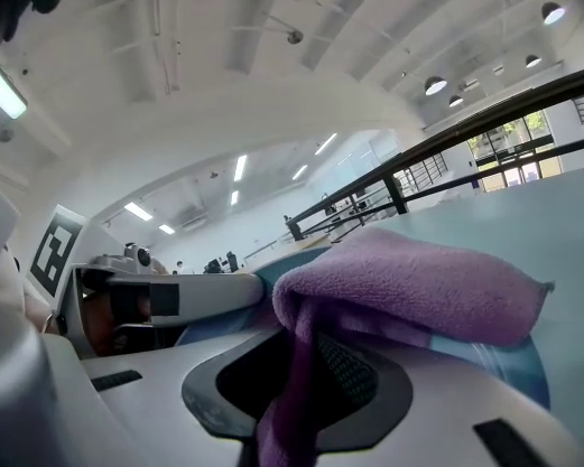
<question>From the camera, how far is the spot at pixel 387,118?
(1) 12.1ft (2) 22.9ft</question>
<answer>1</answer>
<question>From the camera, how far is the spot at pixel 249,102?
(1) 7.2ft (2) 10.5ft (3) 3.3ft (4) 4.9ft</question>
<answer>1</answer>
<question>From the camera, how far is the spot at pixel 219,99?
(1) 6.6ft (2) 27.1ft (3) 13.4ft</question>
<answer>1</answer>
